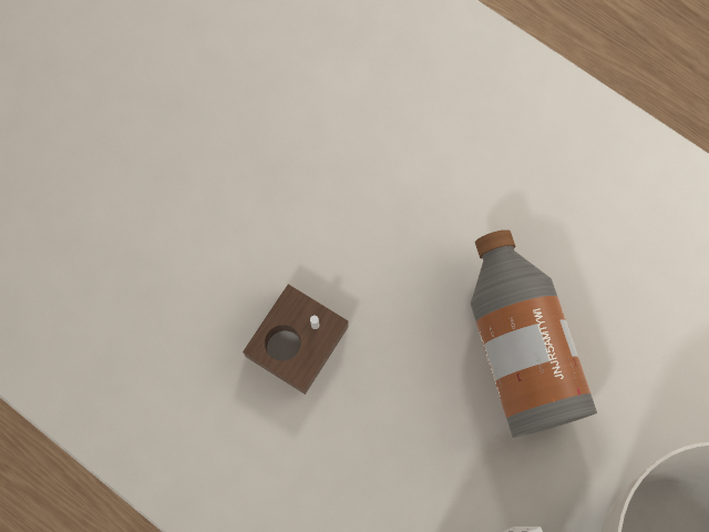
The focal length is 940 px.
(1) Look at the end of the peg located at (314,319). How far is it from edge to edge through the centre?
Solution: 7 millimetres
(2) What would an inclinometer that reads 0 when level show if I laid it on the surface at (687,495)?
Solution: 0°
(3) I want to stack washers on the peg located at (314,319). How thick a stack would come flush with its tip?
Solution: 22 millimetres
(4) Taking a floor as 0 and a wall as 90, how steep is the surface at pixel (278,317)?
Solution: 0°
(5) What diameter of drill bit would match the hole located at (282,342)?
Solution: 29 millimetres
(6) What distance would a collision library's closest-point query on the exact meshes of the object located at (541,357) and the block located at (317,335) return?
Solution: 98 millimetres
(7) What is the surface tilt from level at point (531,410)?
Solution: 36°
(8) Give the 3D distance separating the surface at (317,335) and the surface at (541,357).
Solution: 175 millimetres
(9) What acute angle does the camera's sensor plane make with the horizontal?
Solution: 16°
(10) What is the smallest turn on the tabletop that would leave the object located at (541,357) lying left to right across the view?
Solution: 75°
